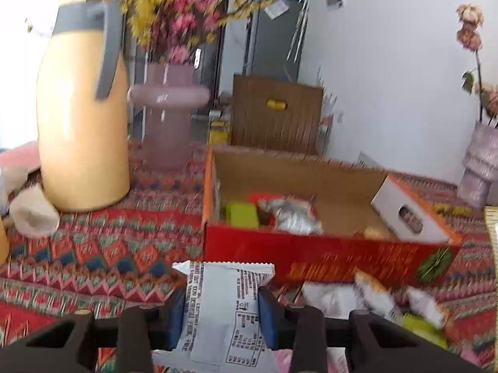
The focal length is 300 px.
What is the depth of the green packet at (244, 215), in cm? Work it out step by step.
Actual span ≈ 4.5 cm
Edges: (224, 214), (258, 216)
Span in pixels = √((258 - 224)² + (216 - 214)²) = 34 px
Distance from the camera = focal length · actual span / span in pixels = 300 · 4.5 / 34 = 39.7 cm
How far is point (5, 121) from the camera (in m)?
2.32
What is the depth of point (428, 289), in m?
0.31
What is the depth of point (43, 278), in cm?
26.5
